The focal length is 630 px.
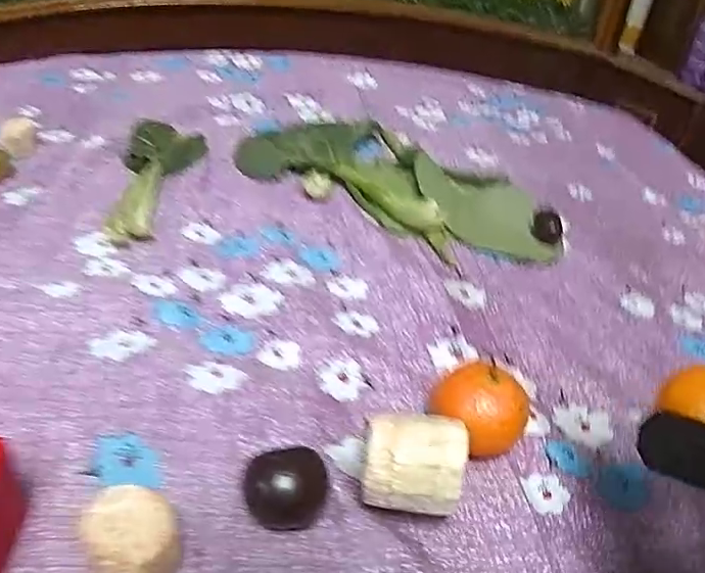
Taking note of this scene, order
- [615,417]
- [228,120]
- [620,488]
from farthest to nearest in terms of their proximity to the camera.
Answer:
[228,120]
[615,417]
[620,488]

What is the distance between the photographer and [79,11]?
107.7cm

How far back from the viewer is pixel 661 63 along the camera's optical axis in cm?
146.1

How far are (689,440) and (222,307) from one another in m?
0.199

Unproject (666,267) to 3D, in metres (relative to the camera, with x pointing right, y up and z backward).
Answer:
(0.216, 0.023, -0.401)

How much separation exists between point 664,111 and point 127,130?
135.1 cm

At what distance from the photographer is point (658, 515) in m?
0.214

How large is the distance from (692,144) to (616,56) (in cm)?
28.1

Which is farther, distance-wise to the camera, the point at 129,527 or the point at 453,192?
the point at 453,192

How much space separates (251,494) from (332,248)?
0.173 metres

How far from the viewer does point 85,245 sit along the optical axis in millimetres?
307

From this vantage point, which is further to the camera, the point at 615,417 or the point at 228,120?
the point at 228,120

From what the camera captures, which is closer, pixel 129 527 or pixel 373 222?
pixel 129 527

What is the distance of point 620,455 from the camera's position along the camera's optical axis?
0.239 meters

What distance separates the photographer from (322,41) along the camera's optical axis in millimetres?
1244

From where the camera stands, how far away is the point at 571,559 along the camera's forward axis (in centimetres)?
19.2

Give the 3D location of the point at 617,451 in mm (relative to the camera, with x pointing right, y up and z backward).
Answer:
(112, -65, -240)

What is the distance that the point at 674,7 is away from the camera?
4.558 feet

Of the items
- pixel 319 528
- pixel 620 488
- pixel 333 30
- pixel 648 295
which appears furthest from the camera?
pixel 333 30

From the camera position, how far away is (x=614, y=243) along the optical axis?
411mm

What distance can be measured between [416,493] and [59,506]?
0.382 ft

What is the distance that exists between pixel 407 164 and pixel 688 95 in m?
1.264

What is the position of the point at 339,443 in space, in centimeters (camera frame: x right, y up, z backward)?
(-0.5, -5.6, -22.0)
